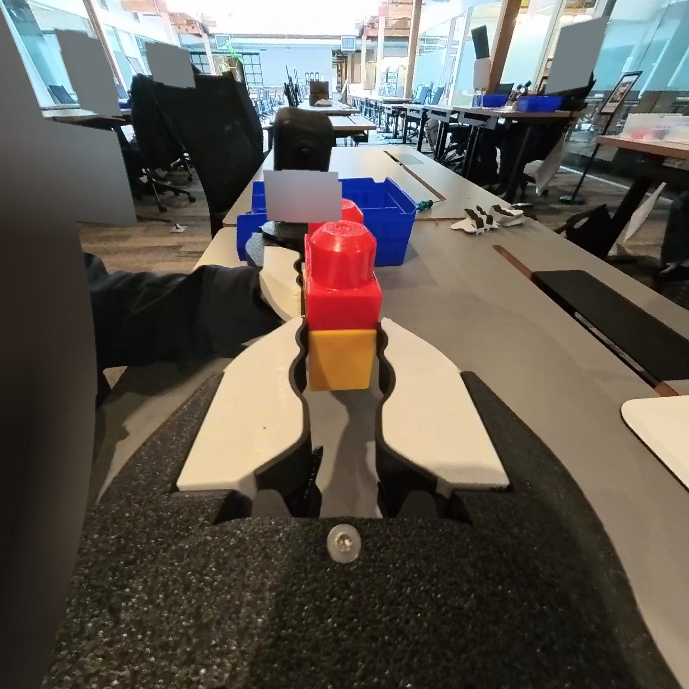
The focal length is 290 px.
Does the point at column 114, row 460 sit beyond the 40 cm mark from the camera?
Nope

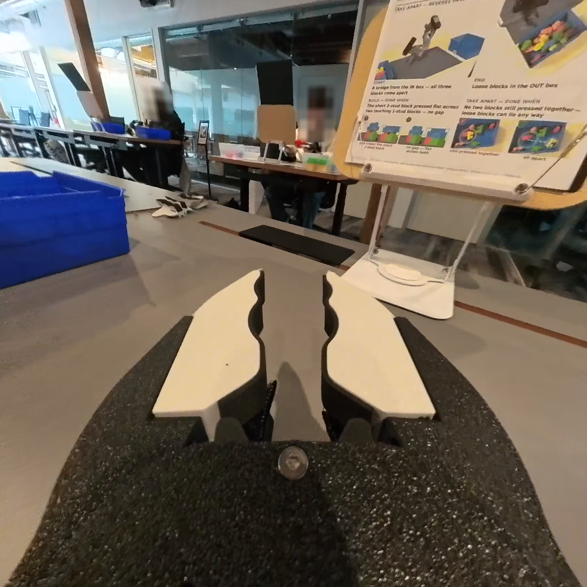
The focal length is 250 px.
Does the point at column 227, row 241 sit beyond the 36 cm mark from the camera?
Yep

